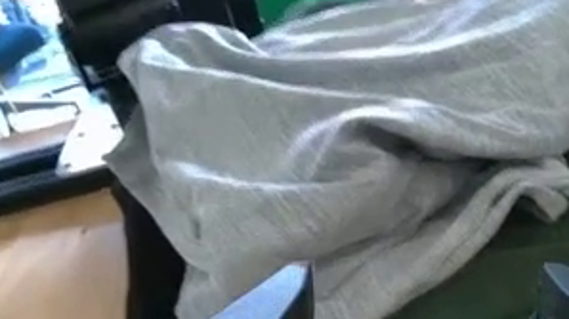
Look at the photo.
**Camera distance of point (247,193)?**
Looks like 28.8 cm.

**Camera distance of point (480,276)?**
Looks like 28.2 cm.

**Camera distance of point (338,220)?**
Looks like 27.9 cm.

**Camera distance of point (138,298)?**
Looks like 33.8 cm.

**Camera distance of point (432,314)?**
Looks like 28.4 cm.

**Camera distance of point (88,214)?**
Looks like 50.4 cm.

